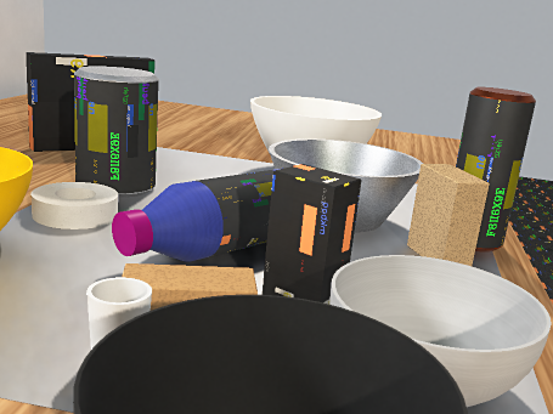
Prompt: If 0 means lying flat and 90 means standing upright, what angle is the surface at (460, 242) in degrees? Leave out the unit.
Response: 90

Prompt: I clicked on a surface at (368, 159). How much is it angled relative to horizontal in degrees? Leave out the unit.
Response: 65

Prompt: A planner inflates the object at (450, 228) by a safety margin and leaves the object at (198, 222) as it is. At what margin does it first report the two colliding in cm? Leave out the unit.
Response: 8.8

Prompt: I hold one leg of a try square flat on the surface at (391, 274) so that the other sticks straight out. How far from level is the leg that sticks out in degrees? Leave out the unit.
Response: 8

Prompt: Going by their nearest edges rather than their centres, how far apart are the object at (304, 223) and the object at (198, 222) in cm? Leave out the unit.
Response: 5.1

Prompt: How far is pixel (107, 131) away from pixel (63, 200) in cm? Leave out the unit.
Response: 8.8

